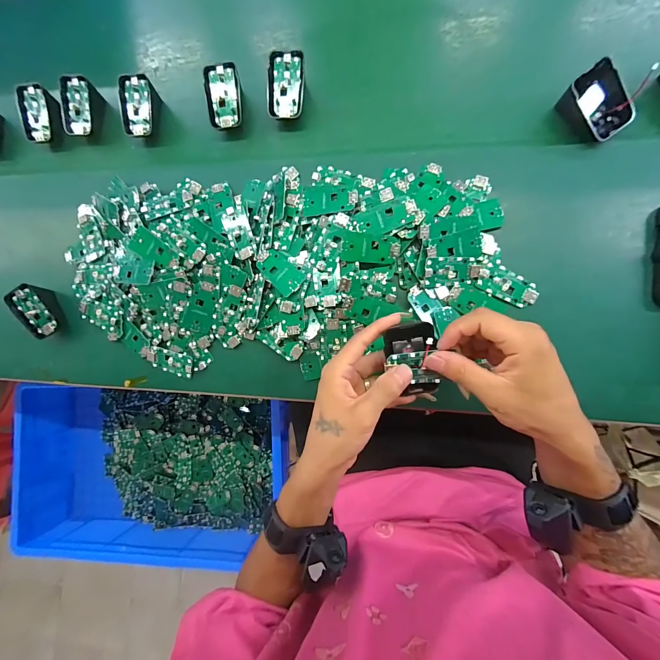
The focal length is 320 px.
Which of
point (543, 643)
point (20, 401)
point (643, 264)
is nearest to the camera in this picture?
point (543, 643)

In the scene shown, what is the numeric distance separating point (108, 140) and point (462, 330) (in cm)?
53.8

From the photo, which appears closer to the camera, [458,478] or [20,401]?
[458,478]

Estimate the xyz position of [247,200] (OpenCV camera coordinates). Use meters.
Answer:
(-0.100, -0.154, 0.387)

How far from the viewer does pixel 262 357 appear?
397mm

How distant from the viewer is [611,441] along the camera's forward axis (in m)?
0.46

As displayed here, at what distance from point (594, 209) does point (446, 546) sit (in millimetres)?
420

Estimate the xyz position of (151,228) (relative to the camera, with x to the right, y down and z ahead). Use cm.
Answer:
(-21.8, -12.3, 38.6)

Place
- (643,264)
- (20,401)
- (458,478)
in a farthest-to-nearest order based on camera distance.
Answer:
(20,401), (458,478), (643,264)

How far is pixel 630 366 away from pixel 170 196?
0.56 m

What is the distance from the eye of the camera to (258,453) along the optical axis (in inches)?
28.76

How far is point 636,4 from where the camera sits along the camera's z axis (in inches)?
14.89

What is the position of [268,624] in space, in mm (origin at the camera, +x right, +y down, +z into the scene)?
(-59, 279, 297)

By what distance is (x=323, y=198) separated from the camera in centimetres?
37.0

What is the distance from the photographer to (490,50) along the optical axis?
51.3 centimetres

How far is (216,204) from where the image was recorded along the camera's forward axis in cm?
39.6

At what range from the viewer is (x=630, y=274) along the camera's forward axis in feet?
1.18

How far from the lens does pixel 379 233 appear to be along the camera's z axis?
0.36m

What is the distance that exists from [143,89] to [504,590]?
2.235 feet

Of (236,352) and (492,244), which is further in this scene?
(236,352)

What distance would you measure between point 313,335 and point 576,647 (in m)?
0.32

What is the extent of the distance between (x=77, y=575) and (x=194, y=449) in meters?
1.01

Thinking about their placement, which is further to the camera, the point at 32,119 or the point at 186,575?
the point at 186,575
